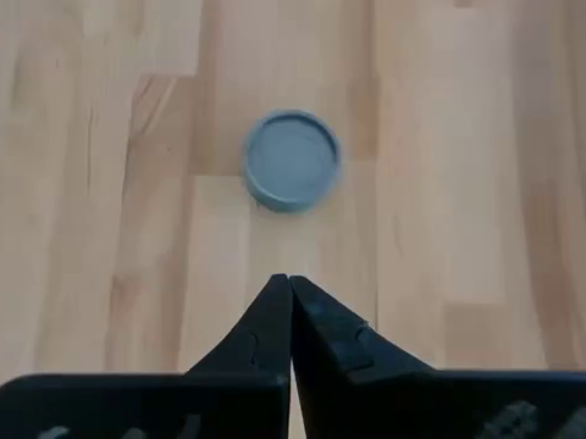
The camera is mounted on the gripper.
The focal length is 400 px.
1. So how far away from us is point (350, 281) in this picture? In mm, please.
289
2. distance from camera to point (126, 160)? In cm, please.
28.5
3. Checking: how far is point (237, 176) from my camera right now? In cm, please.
29.3
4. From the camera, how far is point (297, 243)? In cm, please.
28.9
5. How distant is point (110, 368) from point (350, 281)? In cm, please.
17.6
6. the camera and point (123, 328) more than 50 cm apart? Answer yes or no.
no
